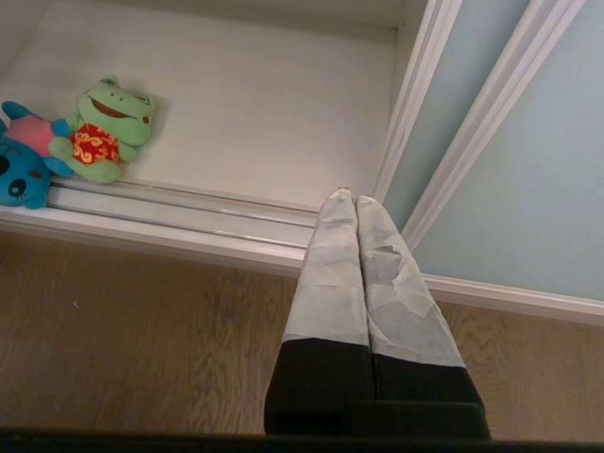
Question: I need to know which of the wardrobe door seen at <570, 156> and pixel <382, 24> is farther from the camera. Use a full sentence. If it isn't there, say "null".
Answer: Depth comparison of the wardrobe door seen at <570, 156> and pixel <382, 24>: the farther is pixel <382, 24>.

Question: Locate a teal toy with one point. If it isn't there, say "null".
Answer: <10, 163>

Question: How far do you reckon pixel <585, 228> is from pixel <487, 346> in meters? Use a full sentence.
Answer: The segment joining pixel <585, 228> and pixel <487, 346> has a length of 0.357 metres.

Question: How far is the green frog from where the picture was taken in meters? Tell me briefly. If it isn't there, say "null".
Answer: The scene depth at the green frog is 0.722 metres.

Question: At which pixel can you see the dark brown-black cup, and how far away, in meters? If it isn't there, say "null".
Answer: null

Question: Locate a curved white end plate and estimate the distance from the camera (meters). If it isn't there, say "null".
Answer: null

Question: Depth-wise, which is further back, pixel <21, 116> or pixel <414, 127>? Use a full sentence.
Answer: Between pixel <414, 127> and pixel <21, 116>, the one that lies farther from the camera is pixel <21, 116>.

